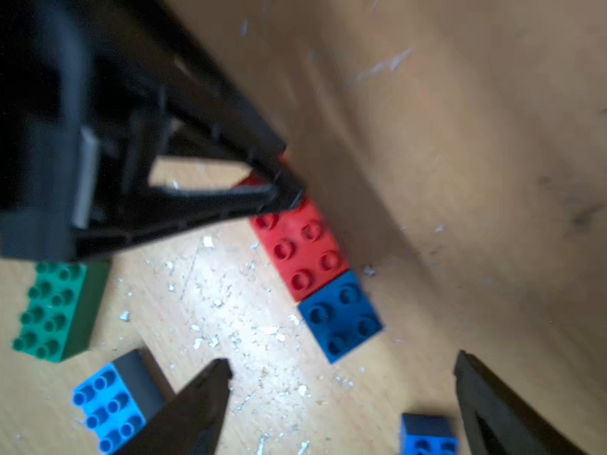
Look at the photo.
| the dark blue square at (x=338, y=313) offset left or right of the fingertips | 0.001 m right |
| L/R of the green rectangle w.r.t. gripper | Left |
| fingers to the green rectangle forward along the gripper's axis | 0.060 m |
| the dark blue square at (x=338, y=313) distance from viewpoint | 0.120 m |
